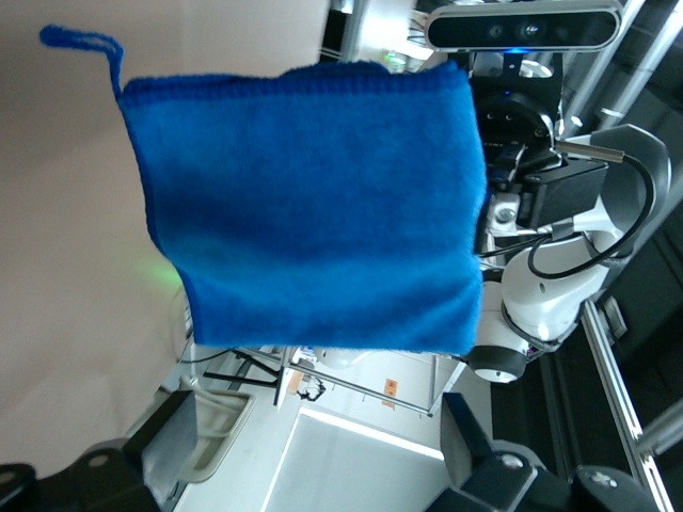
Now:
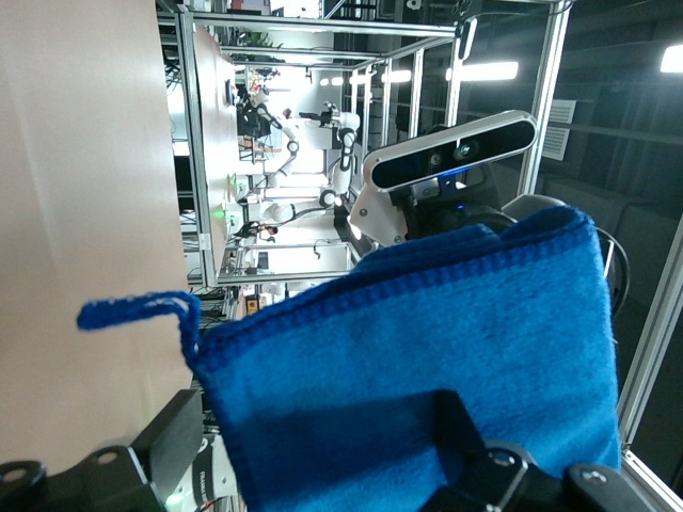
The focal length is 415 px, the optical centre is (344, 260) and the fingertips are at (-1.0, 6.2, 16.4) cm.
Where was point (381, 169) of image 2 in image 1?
[438, 25]
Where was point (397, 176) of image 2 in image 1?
[453, 37]
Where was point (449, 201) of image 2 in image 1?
[505, 85]
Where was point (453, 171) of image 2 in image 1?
[509, 53]
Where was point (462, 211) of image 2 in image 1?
[509, 97]
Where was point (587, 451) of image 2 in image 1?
[435, 296]
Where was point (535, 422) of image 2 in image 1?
[385, 253]
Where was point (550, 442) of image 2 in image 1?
[397, 273]
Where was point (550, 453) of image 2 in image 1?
[400, 285]
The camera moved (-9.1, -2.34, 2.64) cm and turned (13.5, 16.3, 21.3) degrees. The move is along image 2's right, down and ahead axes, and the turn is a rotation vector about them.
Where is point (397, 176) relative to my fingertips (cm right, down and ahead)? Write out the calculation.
Match in image 1: (453, 37)
Lens distortion: small
Without the rotation = (453, 37) rotated by (-13.5, -16.3, -21.3) degrees = (268, 150)
Parallax in x = 268 − 397 = -129 px
Pixels from centre = 268 − 344 = -76 px
Depth = (focal length × move right − pixels from centre × move ahead) ÷ parallax = (415 × (-9.1) − (-76) × 2.64) ÷ (-129) = (-3776.5 − (-200.64)) ÷ (-129) = -3575.86 ÷ (-129) = 27.7 cm
Right of the camera = (x − centre x) × depth ÷ focal length = (397 − 344) × 27.7 ÷ 415 = 3.5 cm
Down from the camera = (y − centre y) × depth ÷ focal length = (176 − 260) × 27.7 ÷ 415 = -5.6 cm
Offset = (right, down, depth) − fingertips = (3.5, -5.6, 27.7) − (-1.0, 6.2, 16.4) = (4.5, -11.8, 11.3) cm
Would the fingertips close on that exact spot? no
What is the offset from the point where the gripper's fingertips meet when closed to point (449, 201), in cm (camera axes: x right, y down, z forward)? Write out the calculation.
Match in image 1: (505, 85)
Lens distortion: small
Without the rotation = (505, 85) rotated by (-13.5, -16.3, -21.3) degrees = (327, 175)
Parallax in x = 327 − 449 = -122 px
Pixels from centre = 327 − 344 = -17 px
Depth = (focal length × move right − pixels from centre × move ahead) ÷ parallax = (415 × (-9.1) − (-17) × 2.64) ÷ (-122) = (-3776.5 − (-44.88)) ÷ (-122) = -3731.62 ÷ (-122) = 30.6 cm
Right of the camera = (x − centre x) × depth ÷ focal length = (449 − 344) × 30.6 ÷ 415 = 7.7 cm
Down from the camera = (y − centre y) × depth ÷ focal length = (201 − 260) × 30.6 ÷ 415 = -4.4 cm
Offset = (right, down, depth) − fingertips = (7.7, -4.4, 30.6) − (-1.0, 6.2, 16.4) = (8.7, -10.6, 14.2) cm
Would the fingertips close on that exact spot? no
